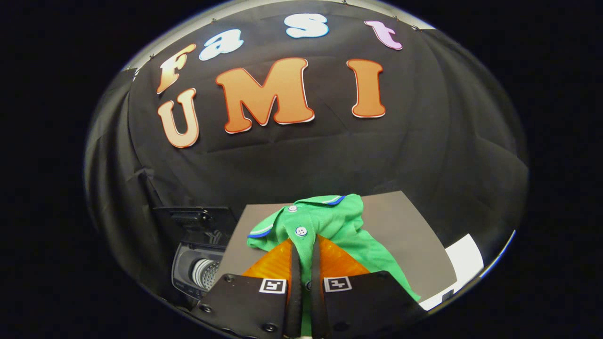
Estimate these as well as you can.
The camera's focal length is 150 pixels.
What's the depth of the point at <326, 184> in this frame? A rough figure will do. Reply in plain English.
The depth of the point at <326, 184> is 74 centimetres.
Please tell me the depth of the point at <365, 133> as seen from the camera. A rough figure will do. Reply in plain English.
From the viewpoint of this photo, the point at <365, 133> is 60 centimetres away.
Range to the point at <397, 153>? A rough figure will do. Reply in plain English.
Relative to the camera, the point at <397, 153> sits at a depth of 65 centimetres.
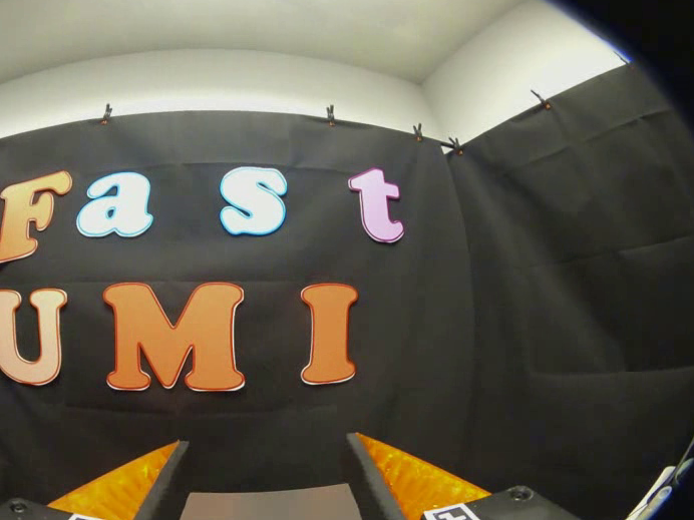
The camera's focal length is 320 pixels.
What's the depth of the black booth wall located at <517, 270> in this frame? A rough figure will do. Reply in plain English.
The depth of the black booth wall located at <517, 270> is 95 centimetres.
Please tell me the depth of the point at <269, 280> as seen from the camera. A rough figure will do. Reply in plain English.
From the viewpoint of this photo, the point at <269, 280> is 82 centimetres away.
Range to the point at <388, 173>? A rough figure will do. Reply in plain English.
Relative to the camera, the point at <388, 173> sits at a depth of 108 centimetres.
